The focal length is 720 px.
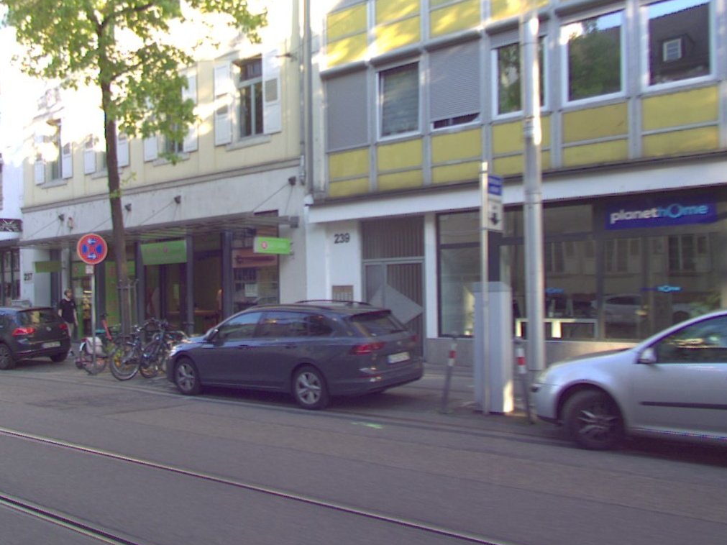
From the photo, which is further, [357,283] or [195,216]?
[195,216]

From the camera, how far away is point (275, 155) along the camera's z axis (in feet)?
57.1

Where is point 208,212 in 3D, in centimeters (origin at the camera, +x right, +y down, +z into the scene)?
(-411, -154, 1859)

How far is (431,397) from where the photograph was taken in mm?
10882

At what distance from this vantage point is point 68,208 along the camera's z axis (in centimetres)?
2227

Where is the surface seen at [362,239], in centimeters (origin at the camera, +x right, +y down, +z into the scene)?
(-8, -70, 1611)

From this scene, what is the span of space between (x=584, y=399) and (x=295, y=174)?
10691mm

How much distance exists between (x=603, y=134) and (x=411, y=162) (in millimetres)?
3755

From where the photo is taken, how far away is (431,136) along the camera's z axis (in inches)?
589

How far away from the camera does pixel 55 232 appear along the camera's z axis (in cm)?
2271

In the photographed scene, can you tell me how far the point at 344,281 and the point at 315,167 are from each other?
103 inches

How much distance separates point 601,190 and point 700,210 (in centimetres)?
150

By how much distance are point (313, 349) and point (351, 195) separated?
6.59 m

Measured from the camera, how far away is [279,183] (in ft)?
56.4

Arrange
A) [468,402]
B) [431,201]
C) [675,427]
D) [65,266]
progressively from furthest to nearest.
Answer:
1. [65,266]
2. [431,201]
3. [468,402]
4. [675,427]

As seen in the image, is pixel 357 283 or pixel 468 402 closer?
pixel 468 402

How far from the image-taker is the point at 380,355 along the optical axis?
975 cm

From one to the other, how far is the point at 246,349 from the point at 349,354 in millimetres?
1938

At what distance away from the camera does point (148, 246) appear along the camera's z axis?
20391 millimetres

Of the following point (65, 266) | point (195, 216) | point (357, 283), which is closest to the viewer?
point (357, 283)

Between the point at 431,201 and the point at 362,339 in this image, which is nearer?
the point at 362,339

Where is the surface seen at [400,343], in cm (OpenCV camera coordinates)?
(48, 96, 1007)

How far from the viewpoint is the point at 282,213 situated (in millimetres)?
17156
